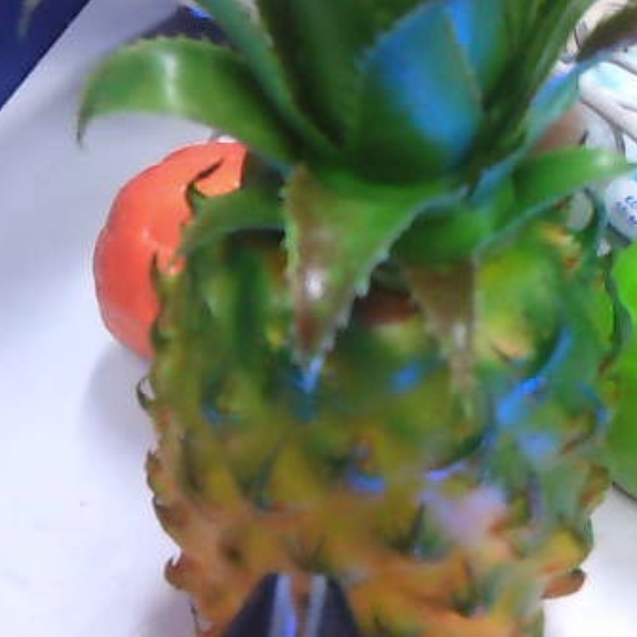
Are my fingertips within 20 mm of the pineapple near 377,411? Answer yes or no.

No.

